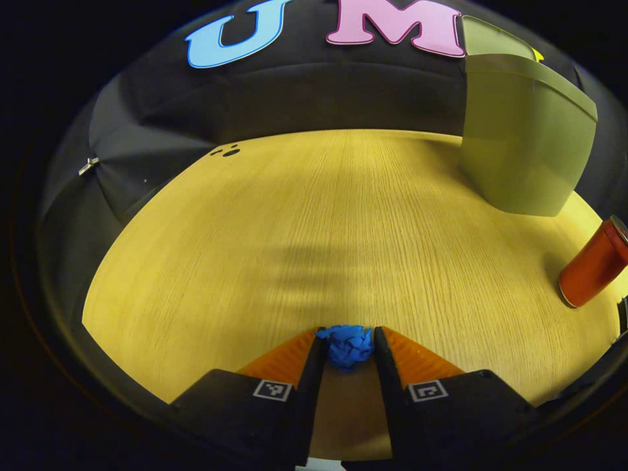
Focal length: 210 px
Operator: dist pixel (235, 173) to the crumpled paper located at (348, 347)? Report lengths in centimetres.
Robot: That's roughly 40.7 centimeters.
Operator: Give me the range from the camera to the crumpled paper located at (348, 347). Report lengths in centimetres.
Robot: Roughly 11.3 centimeters.
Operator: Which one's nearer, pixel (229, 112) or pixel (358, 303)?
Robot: Pixel (358, 303) is closest.
